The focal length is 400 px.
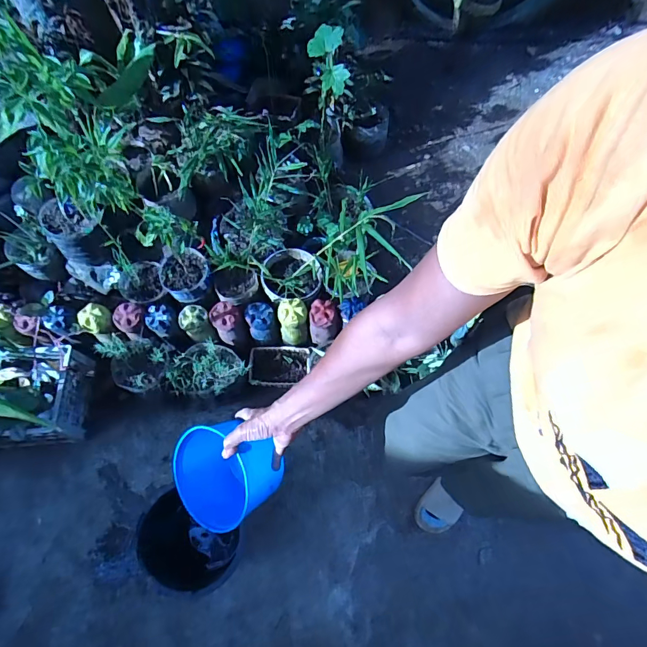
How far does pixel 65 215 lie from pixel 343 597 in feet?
4.604

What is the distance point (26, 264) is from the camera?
1.349 m

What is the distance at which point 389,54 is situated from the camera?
6.777 ft

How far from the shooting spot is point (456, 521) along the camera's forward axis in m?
1.172

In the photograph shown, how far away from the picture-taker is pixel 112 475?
1285 mm

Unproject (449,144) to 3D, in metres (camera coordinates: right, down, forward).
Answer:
(0.585, -0.832, 1.853)

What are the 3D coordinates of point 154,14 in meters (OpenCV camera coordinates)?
(-0.496, -0.909, 1.175)

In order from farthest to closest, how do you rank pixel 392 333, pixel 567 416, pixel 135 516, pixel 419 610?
pixel 135 516
pixel 419 610
pixel 392 333
pixel 567 416

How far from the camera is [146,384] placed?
120.8cm

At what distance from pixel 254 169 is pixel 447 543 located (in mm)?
1353

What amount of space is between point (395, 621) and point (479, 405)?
827 millimetres

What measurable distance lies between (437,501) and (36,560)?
1.188 m

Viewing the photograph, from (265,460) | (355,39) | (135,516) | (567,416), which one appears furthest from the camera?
(355,39)

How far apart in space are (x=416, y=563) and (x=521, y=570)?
1.003 feet

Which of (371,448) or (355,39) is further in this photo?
(355,39)

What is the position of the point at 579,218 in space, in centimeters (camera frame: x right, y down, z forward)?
(14.2, -5.8, 22.1)

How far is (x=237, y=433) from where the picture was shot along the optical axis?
581 millimetres

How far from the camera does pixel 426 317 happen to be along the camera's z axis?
1.191 feet

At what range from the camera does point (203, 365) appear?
1.214 metres

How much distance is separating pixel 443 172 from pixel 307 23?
0.867 meters

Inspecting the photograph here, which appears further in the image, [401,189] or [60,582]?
[401,189]

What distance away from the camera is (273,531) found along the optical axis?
1.159 metres

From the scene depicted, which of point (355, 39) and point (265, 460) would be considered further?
point (355, 39)
